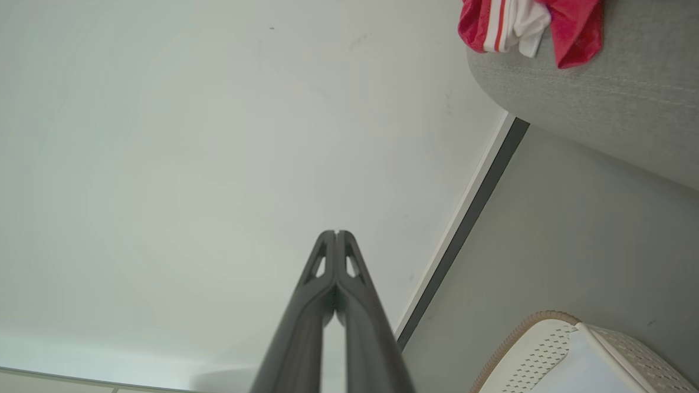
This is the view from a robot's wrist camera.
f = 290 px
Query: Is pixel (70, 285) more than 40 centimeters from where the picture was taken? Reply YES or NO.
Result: YES
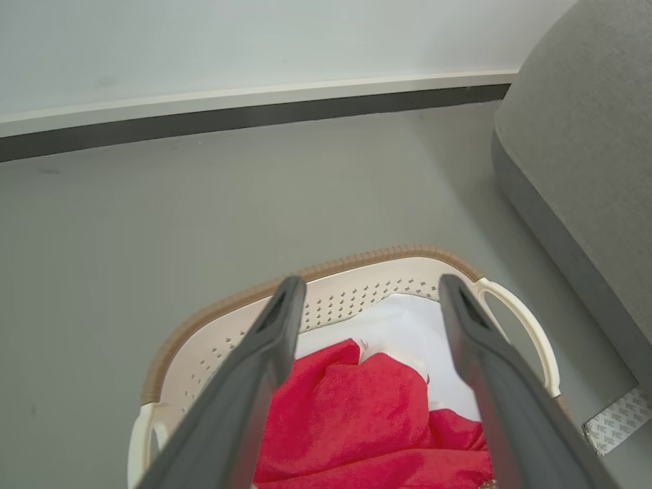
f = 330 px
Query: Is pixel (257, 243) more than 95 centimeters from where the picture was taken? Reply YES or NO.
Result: NO
